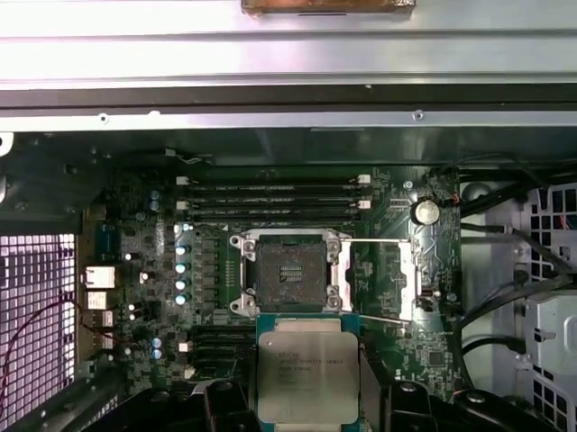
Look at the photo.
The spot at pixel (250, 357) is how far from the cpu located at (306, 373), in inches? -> About 1.1 in.
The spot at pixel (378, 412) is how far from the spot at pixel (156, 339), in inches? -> About 9.1 in.
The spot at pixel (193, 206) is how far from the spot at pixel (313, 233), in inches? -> About 4.0 in.
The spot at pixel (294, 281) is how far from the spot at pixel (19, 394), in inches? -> About 7.7 in.
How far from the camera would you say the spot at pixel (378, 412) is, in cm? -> About 11.6 cm.
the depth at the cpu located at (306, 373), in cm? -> About 15.1 cm.
